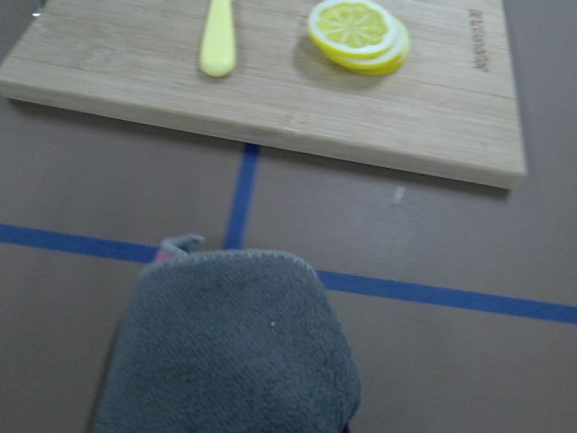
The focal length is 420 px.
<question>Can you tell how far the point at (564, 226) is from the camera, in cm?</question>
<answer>Roughly 25 cm from the viewpoint.</answer>
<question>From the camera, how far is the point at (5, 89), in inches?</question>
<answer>The depth is 10 in.</answer>
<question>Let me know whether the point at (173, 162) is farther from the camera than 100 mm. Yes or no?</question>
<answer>yes</answer>
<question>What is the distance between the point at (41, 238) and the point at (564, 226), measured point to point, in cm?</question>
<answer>They're about 30 cm apart.</answer>
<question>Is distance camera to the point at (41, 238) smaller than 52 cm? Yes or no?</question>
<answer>yes</answer>
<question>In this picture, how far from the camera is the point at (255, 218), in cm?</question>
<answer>It's 24 cm away.</answer>
